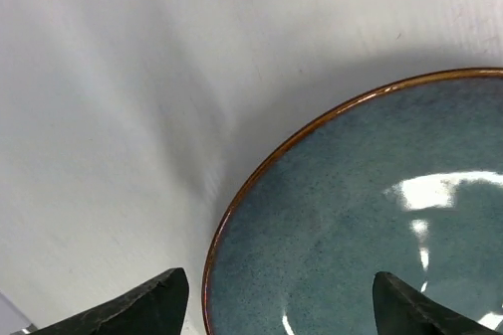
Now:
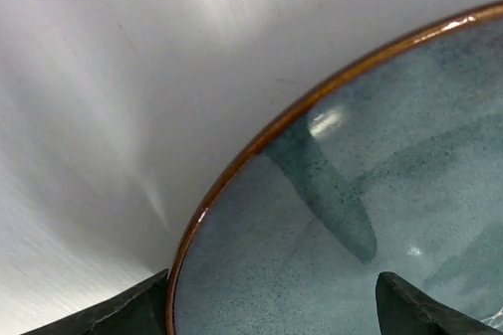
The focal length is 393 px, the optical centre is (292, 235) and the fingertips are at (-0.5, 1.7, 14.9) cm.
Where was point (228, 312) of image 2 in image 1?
[249, 302]
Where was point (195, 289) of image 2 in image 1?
[225, 274]
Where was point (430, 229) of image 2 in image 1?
[411, 246]
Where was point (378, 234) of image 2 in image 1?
[368, 247]
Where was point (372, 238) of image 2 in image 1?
[363, 250]
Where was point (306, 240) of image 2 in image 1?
[309, 247]
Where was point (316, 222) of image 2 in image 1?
[316, 232]
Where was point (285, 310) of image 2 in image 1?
[296, 311]
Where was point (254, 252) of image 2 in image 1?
[269, 252]
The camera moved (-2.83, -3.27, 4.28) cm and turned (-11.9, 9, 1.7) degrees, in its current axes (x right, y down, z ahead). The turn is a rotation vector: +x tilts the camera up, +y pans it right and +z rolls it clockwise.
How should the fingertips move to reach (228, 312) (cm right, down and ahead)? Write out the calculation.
Same point in image 1: (249, 302)
Lens distortion: small
With the camera's turn undone = (249, 302) rotated by (11.9, -9, -1.7) degrees = (187, 223)
Shift in y = 223 - 312 = -89 px
Pixels from centre = 223 - 235 = -12 px
Depth = (focal length * move down - pixels from centre * move ahead) / shift = (393 * (-3.27) - (-12) * 4.28) / (-89) = (-1285.11 - (-51.36)) / (-89) = -1233.75 / (-89) = 13.9 cm
Right of the camera = (x - centre x) * depth / focal length = (228 - 292) * 13.9 / 393 = -2.3 cm
Down from the camera = (y - centre y) * depth / focal length = (312 - 235) * 13.9 / 393 = 2.7 cm
From the fingertips = (right, down, depth) - fingertips = (-2.3, 2.7, 13.9) - (-0.5, 1.7, 14.9) = (-1.8, 1.0, -1.0) cm
Would the fingertips close on that exact spot? yes
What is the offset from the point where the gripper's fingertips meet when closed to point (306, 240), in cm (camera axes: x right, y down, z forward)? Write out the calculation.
Same point in image 1: (309, 247)
Lens distortion: small
With the camera's turn undone = (309, 247) rotated by (11.9, -9, -1.7) degrees = (246, 165)
Shift in y = 165 - 240 = -75 px
Pixels from centre = 165 - 235 = -70 px
Depth = (focal length * move down - pixels from centre * move ahead) / shift = (393 * (-3.27) - (-70) * 4.28) / (-75) = (-1285.11 - (-299.6)) / (-75) = -985.51 / (-75) = 13.1 cm
Right of the camera = (x - centre x) * depth / focal length = (306 - 292) * 13.1 / 393 = 0.5 cm
Down from the camera = (y - centre y) * depth / focal length = (240 - 235) * 13.1 / 393 = 0.2 cm
From the fingertips = (right, down, depth) - fingertips = (0.5, 0.2, 13.1) - (-0.5, 1.7, 14.9) = (1.0, -1.5, -1.8) cm
Would the fingertips close on that exact spot? no
